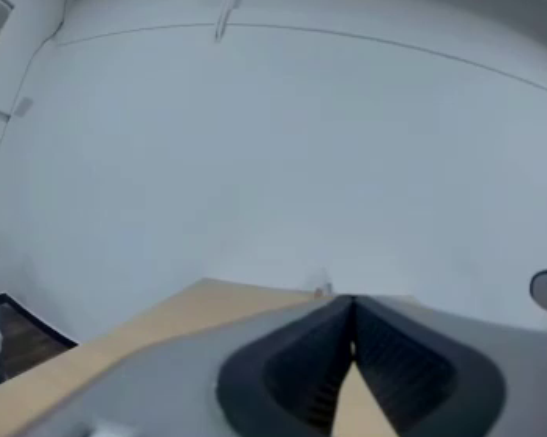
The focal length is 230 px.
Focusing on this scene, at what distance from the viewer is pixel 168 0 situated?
3.650 ft

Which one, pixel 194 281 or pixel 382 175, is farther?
pixel 194 281

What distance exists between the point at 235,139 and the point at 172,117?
0.357 metres

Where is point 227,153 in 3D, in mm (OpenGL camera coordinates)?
(-216, 288, -1065)

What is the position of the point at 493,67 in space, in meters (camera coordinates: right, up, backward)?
(1.258, 0.882, -0.815)

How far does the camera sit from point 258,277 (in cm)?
106.4

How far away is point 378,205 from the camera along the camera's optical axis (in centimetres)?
96.6

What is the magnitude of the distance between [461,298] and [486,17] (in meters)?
1.846

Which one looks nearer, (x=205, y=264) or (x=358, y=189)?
(x=358, y=189)

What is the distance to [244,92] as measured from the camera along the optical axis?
3.431 feet

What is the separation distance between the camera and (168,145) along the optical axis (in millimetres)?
1112

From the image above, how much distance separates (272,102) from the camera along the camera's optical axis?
1.026 meters

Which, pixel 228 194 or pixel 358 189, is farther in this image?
pixel 228 194

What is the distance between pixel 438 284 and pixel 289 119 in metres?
1.058

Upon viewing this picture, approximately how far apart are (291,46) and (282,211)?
32.83 inches

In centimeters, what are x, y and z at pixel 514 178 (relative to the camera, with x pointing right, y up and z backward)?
(127.6, 17.3, -83.1)

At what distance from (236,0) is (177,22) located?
370 mm

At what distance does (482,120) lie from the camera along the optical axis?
0.852m

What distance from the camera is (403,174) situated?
94.0 centimetres

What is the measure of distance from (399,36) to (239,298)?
149.4 centimetres

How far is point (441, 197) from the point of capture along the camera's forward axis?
91.4 centimetres
